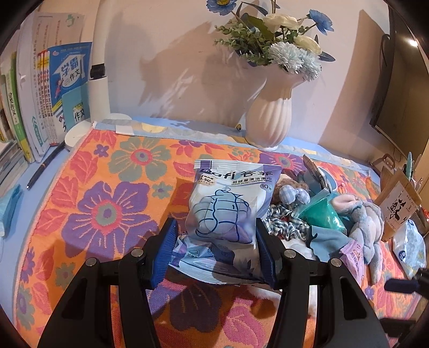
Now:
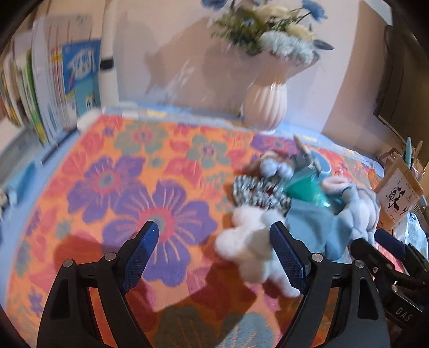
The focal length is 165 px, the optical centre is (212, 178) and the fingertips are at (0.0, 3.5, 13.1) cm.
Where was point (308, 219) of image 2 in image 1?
[329, 246]
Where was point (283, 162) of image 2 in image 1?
[299, 187]
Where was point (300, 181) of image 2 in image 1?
[316, 204]
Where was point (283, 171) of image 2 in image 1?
[302, 198]
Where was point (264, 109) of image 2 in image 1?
[270, 125]
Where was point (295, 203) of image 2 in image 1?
[316, 230]
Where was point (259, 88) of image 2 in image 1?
[265, 103]
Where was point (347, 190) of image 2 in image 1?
[357, 210]
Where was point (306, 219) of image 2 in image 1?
[328, 246]
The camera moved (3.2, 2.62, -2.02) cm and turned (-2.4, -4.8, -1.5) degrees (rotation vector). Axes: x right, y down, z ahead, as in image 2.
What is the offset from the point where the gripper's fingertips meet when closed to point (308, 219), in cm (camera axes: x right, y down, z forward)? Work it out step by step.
In image 1: (329, 246)
Lens distortion: too large to triangulate
Depth by eye ≈ 13.7 cm
Right of the camera ≈ 9.2 cm
Down from the camera ≈ 4.0 cm
Offset = (right, down, depth) - fingertips = (9.2, 4.0, 13.7) - (0.0, 3.5, 13.1) = (9.2, 0.5, 0.6) cm
Between the fingers? no
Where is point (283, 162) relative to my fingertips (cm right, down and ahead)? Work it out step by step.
In image 1: (299, 187)
Lens distortion: too large to triangulate
Depth by eye ≈ 19.3 cm
Right of the camera ≈ 8.8 cm
Down from the camera ≈ -2.0 cm
Offset = (right, down, depth) - fingertips = (8.8, -2.0, 19.3) - (0.0, 3.5, 13.1) = (8.8, -5.5, 6.2) cm
Between the fingers? no
